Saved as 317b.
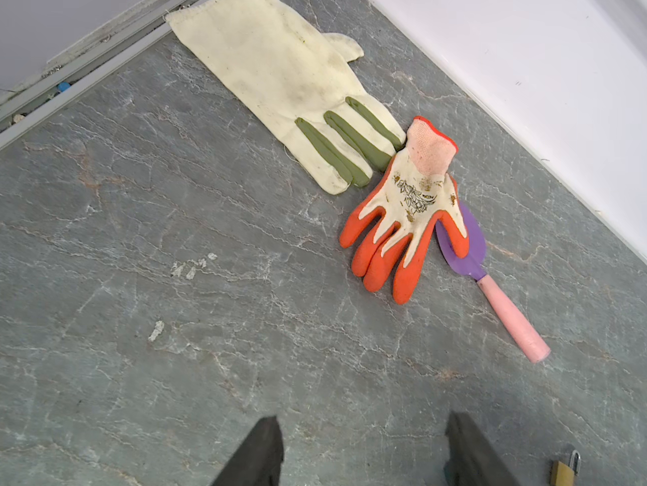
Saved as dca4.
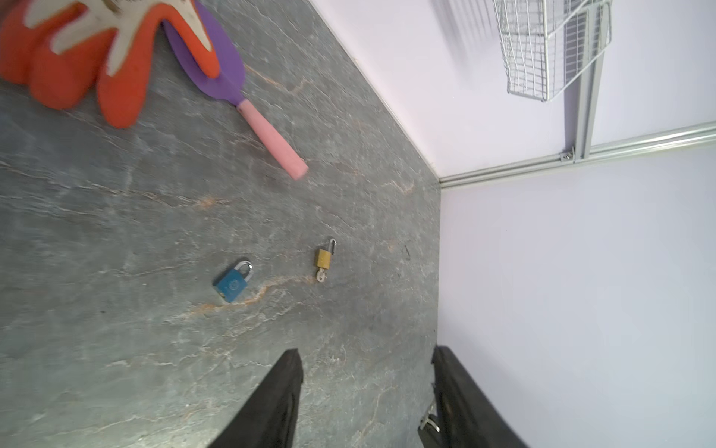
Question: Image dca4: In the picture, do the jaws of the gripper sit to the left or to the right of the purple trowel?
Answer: right

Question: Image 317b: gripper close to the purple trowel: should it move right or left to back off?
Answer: left

